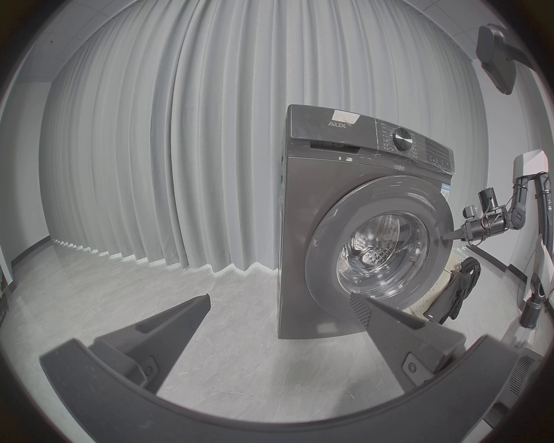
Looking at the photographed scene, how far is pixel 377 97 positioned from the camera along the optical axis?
2.249 feet

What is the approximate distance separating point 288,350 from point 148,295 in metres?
0.867

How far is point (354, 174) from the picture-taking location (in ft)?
1.076

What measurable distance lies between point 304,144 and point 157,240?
1.204 m

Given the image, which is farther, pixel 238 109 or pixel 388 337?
pixel 238 109

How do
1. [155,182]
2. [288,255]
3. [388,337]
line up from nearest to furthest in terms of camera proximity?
[388,337] → [288,255] → [155,182]

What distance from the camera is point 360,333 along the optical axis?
22.05 inches

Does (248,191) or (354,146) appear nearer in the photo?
(354,146)

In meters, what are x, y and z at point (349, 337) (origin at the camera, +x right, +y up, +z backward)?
(0.340, -0.544, -0.550)

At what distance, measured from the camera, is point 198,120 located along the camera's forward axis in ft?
2.236

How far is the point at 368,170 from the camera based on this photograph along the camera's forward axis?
0.323 metres

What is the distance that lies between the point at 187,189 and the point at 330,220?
85.7 centimetres

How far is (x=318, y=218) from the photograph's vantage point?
369 millimetres

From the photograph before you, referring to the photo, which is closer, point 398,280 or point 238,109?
point 398,280

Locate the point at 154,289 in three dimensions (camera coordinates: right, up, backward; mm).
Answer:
(-787, -445, -750)

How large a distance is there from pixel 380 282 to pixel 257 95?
1078mm

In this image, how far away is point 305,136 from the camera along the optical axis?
0.965ft

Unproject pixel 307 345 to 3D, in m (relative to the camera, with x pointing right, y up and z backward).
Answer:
(0.137, -0.545, -0.537)

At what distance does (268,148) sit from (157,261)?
1197 mm

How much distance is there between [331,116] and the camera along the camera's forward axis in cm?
28.5

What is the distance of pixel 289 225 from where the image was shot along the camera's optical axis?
376 millimetres

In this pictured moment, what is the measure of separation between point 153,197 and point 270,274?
94.9cm

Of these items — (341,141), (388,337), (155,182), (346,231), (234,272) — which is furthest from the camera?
(234,272)
